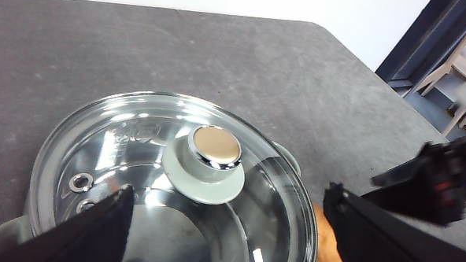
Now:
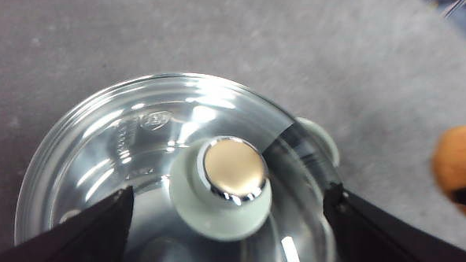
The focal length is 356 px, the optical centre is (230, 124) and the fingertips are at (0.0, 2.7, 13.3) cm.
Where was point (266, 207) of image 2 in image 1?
[240, 182]
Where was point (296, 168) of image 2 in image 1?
[260, 176]
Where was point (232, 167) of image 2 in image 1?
[216, 145]
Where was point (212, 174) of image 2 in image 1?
[201, 147]
